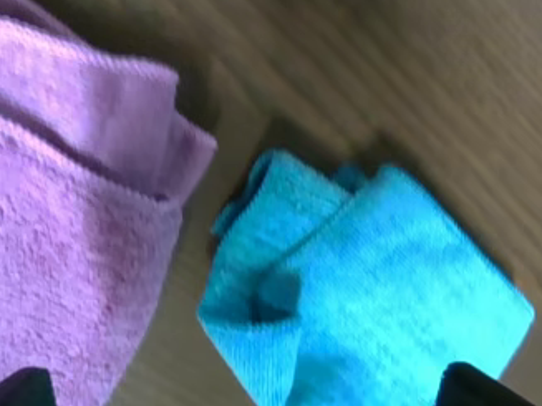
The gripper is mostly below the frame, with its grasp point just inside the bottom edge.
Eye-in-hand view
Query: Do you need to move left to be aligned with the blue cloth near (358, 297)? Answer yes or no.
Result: no
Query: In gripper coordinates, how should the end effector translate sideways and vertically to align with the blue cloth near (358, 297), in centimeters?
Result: right: 5.8, down: 7.7
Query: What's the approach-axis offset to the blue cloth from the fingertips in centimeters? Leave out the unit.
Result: 13.4
